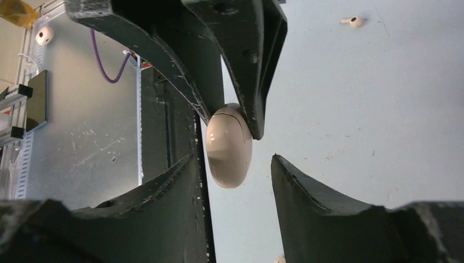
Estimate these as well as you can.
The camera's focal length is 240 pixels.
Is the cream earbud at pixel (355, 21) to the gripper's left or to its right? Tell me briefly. right
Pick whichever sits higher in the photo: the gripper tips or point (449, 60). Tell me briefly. In the photo, point (449, 60) appears higher than the gripper tips.
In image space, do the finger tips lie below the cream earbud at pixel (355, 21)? Yes.
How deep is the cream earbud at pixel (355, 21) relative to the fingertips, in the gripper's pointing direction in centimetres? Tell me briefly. Still 26.1cm.
